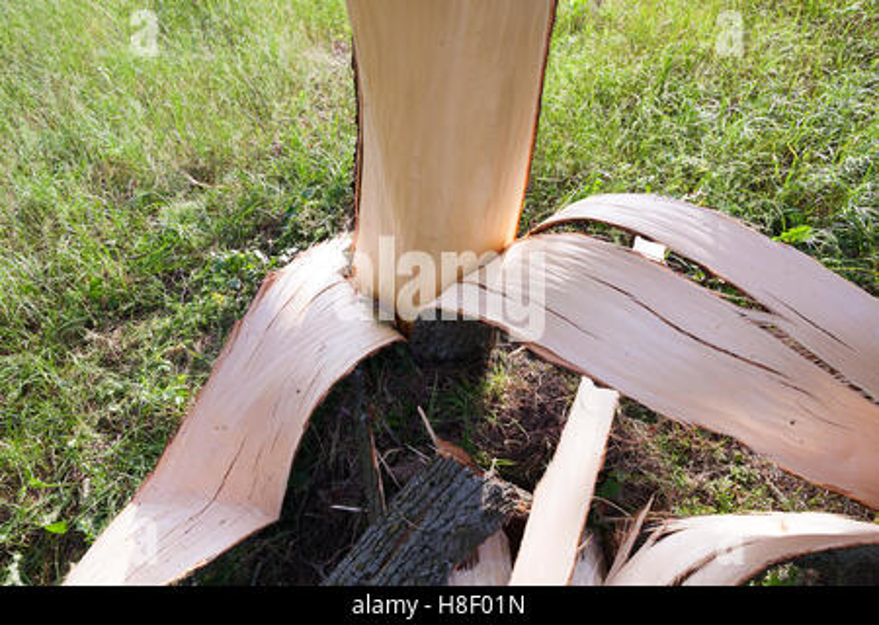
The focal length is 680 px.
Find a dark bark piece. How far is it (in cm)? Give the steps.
Position in the image: (430, 528)
Edge pixels: (325, 584), (506, 483)
Size in the image = √((506 - 325)² + (584 - 483)²) = 207 px
True size ≈ 32.3 cm
Depth = focal length × true size / size in the image = 680 × 32.3 / 207 = 106.1 cm
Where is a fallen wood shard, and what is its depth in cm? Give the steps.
Position in the image: (241, 426)
Edge pixels: (131, 583), (346, 243)
Size in the image = √((346 - 131)² + (583 - 243)²) = 402 px
True size ≈ 66.5 cm
Depth = focal length × true size / size in the image = 680 × 66.5 / 402 = 112.5 cm
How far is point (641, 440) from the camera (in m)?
1.27
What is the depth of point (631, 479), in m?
1.23
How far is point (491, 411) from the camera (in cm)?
131.0
